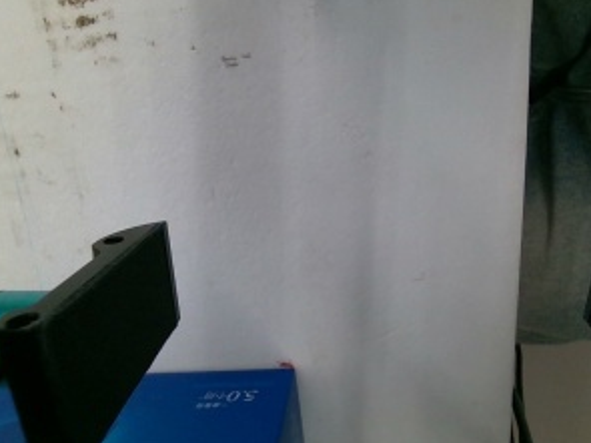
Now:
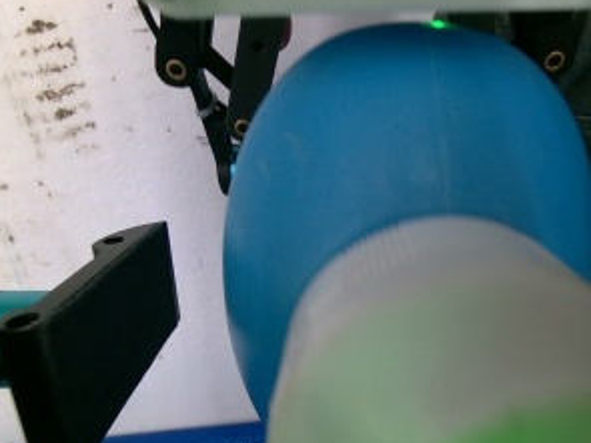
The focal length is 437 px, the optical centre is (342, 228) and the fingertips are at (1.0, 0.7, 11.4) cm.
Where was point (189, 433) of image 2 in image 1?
[182, 377]
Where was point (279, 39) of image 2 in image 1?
out of view
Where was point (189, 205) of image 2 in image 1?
[207, 130]
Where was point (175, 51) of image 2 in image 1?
out of view
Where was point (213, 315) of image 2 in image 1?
[221, 249]
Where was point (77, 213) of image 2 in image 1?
[88, 129]
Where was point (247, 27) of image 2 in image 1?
out of view
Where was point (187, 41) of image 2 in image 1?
out of view
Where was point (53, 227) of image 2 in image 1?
[61, 143]
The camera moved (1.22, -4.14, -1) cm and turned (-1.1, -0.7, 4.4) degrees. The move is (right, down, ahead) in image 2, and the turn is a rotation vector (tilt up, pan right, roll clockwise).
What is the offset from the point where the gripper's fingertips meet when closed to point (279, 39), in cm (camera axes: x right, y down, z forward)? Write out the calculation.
Same point in image 1: out of view, so can't triangulate
Depth ≈ 12.5 cm
Right of the camera = (x - centre x) × depth / focal length = (279 - 342) × 12.5 / 437 = -1.8 cm
Down from the camera = (y - centre y) × depth / focal length = (39 - 228) × 12.5 / 437 = -5.4 cm
From the fingertips = (right, down, depth) - fingertips = (-1.8, -5.4, 12.5) - (1.0, 0.7, 11.4) = (-2.8, -6.1, 1.1) cm
Is that point where the fingertips would close? no
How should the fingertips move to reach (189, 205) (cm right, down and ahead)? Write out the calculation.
Same point in image 1: (207, 130)
Lens distortion: small
Without the rotation = (207, 130) rotated by (1.1, 0.7, -4.4) degrees = (205, 132)
Parallax in y = 132 - 205 = -73 px
Pixels from centre = 132 - 228 = -96 px
Depth = (focal length × move down - pixels from centre × move ahead) / parallax = (437 × (-4.14) - (-96) × (-1)) / (-73) = (-1809.18 - 96) / (-73) = -1905.18 / (-73) = 26.1 cm
Right of the camera = (x - centre x) × depth / focal length = (189 - 342) × 26.1 / 437 = -9.1 cm
Down from the camera = (y - centre y) × depth / focal length = (205 - 228) × 26.1 / 437 = -1.4 cm
From the fingertips = (right, down, depth) - fingertips = (-9.1, -1.4, 26.1) - (1.0, 0.7, 11.4) = (-10.1, -2.1, 14.7) cm
Is that point where the fingertips would close? no
